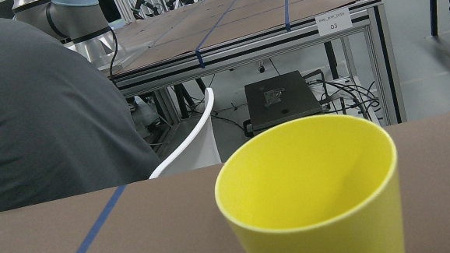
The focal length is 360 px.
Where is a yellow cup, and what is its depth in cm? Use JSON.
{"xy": [307, 195], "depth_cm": 19.9}
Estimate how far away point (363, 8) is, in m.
0.867
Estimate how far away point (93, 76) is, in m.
0.744
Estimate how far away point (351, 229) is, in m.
0.131
